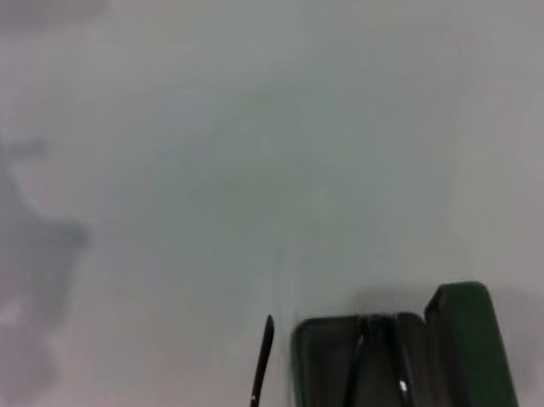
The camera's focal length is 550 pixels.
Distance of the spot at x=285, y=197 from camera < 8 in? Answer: no
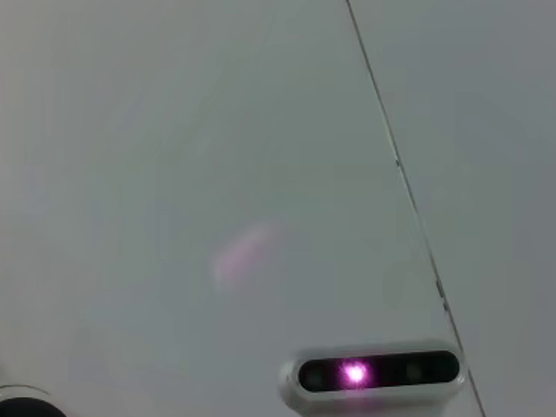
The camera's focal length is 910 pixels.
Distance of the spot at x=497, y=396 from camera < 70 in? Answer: yes
